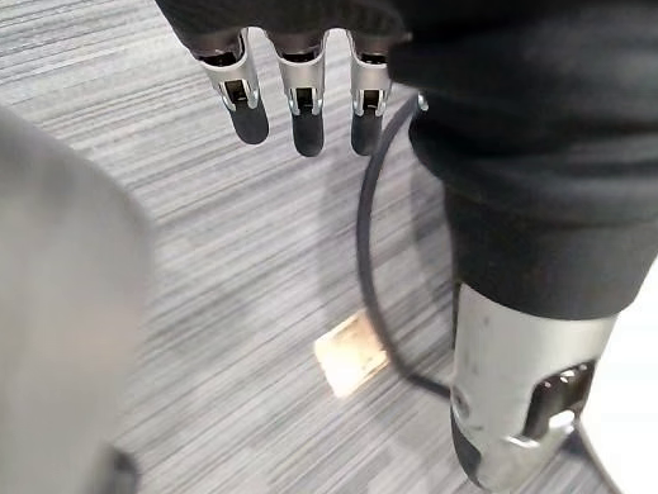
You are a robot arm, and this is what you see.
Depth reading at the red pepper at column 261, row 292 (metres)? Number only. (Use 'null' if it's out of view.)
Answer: null
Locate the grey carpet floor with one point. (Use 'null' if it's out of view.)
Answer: column 249, row 257
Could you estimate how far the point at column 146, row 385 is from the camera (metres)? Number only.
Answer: 0.533
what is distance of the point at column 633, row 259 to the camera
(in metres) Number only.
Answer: 0.061
